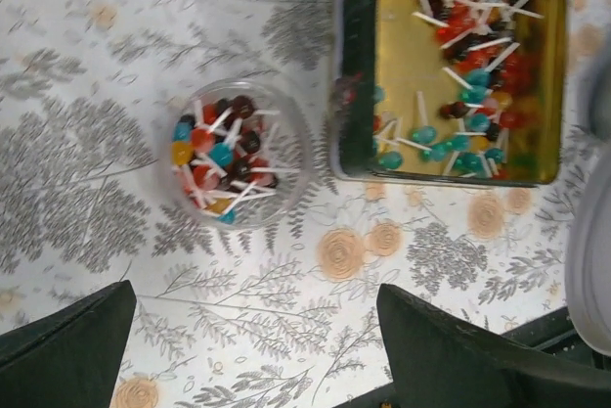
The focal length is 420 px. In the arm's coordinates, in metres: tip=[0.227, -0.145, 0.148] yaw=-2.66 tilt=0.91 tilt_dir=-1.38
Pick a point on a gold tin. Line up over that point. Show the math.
Gold tin: pixel (410, 63)
Spot straight below the gripper: (183, 263)
Offset right in the image ≈ 0.176 m
Offset up in the image ≈ 0.153 m
Image right, in the arm's axes = (cos(yaw), sin(yaw)) = (cos(-2.66), sin(-2.66)) = (-0.886, -0.463)
Image up, in the arm's axes = (-sin(yaw), cos(yaw)) = (0.463, -0.886)
Move = offset right × image right + offset up × image up = 0.176 × (-0.886, -0.463) + 0.153 × (0.463, -0.886) = (-0.085, -0.217) m
Target = tip + move = (0.227, -0.145) + (-0.085, -0.217) = (0.142, -0.362) m
Length of the move = √((-0.085)² + (-0.217)²) = 0.233 m
Lined up before the move (within 0.02 m)? 0.233 ≥ 0.02, so no
